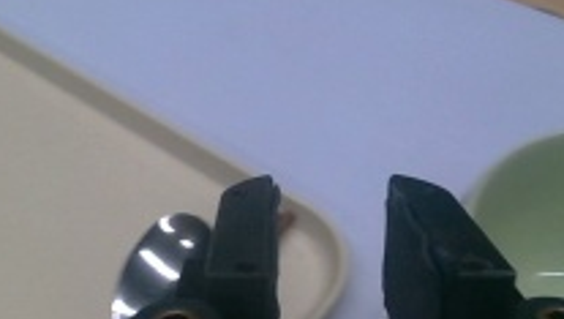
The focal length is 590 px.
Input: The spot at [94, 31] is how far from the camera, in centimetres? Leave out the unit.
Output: 35.7
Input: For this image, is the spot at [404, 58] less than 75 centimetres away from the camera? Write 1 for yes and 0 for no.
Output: 1
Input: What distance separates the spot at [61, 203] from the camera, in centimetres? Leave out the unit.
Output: 26.4
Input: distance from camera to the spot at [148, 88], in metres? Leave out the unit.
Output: 0.322
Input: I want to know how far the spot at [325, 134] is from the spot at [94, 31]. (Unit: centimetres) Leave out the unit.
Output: 15.9
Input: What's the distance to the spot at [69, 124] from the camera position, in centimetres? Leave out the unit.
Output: 29.7
